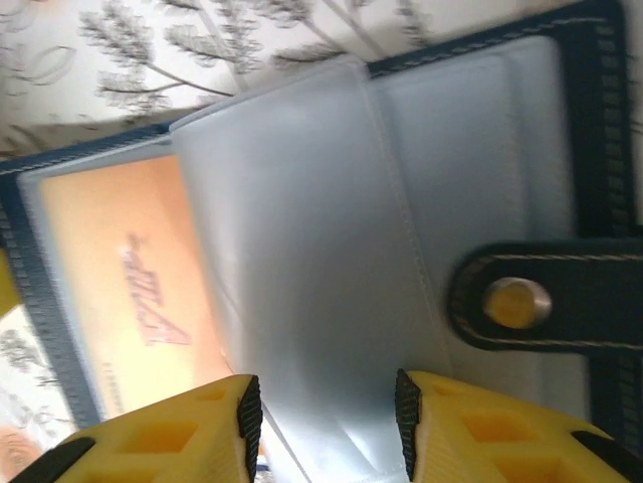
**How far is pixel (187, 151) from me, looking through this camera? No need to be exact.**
103 mm.

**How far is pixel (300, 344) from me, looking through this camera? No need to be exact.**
103 mm.

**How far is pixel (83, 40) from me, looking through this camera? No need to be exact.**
110 mm.

